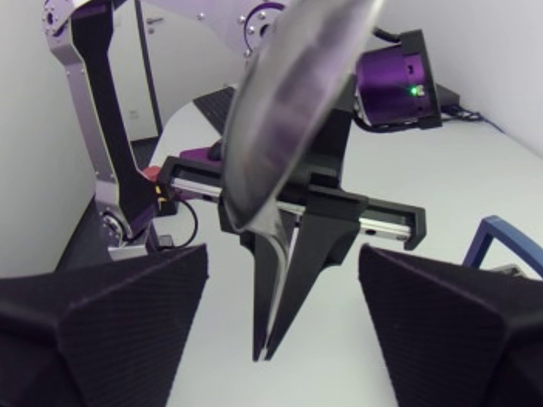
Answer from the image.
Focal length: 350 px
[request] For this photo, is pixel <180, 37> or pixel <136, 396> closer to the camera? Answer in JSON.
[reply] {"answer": "pixel <136, 396>"}
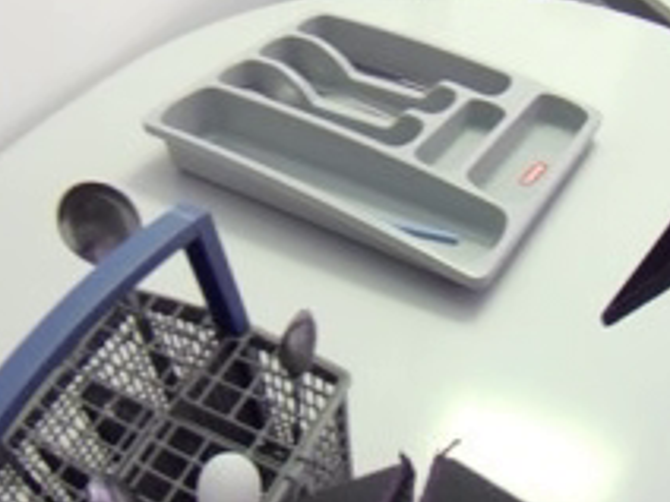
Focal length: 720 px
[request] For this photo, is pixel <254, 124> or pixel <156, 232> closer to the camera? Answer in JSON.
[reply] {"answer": "pixel <156, 232>"}
